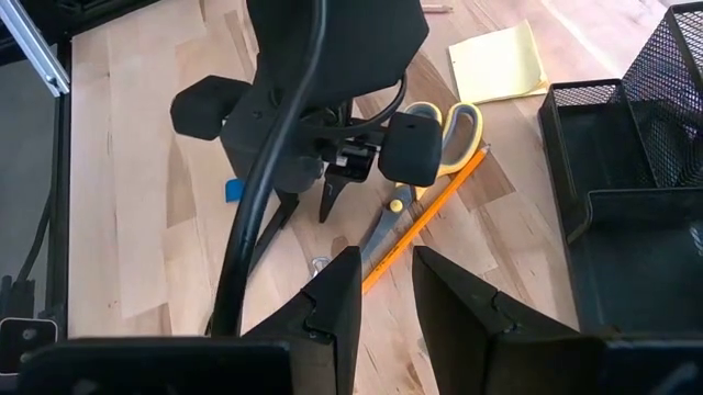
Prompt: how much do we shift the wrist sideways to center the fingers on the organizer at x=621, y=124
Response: 19.7 centimeters to the right or so.

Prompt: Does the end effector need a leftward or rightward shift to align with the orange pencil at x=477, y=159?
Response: Looks like right.

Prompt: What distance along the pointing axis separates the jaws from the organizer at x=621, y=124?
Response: The organizer at x=621, y=124 is 18.6 centimeters ahead.

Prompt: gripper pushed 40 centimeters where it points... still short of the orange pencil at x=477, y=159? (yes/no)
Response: no

